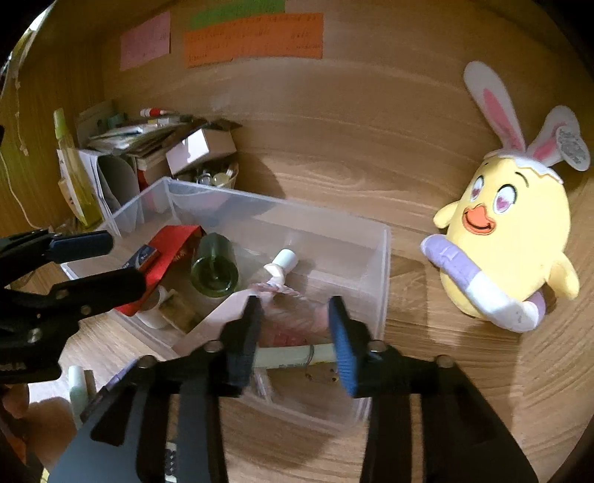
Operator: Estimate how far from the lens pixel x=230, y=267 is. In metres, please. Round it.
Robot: 0.18 m
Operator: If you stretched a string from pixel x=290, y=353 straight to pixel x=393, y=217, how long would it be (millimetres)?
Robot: 239 mm
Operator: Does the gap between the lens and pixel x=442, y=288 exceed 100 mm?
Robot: Yes
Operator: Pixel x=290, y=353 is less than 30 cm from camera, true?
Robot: Yes
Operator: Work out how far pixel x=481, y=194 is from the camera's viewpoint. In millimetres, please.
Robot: 158 mm
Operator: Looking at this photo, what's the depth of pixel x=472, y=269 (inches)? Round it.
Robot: 6 in
